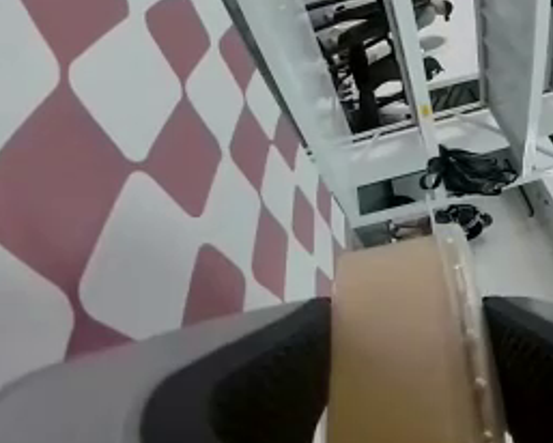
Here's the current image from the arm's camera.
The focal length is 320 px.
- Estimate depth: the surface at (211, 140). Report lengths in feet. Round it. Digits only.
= 1
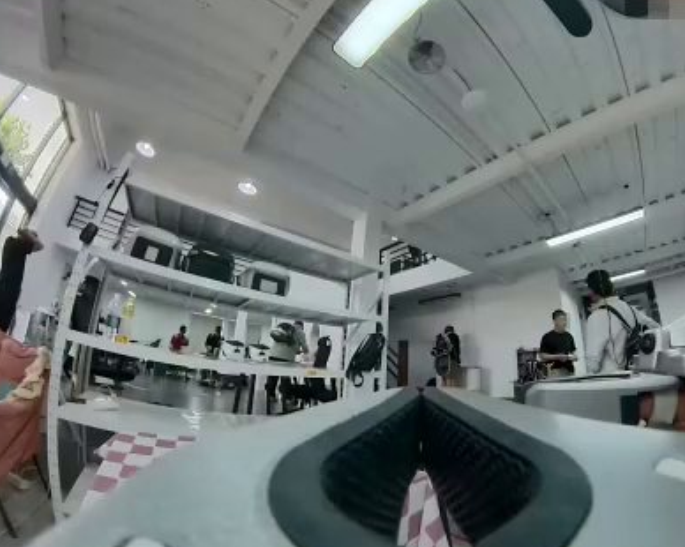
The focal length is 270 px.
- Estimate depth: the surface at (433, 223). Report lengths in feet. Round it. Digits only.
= 12
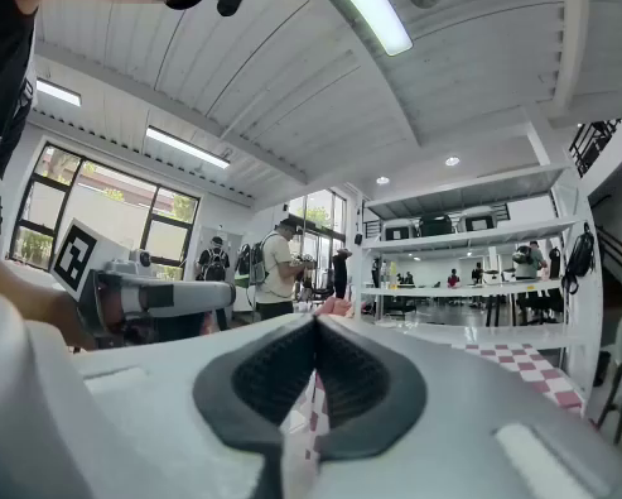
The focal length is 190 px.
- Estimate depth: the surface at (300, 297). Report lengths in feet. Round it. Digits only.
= 21
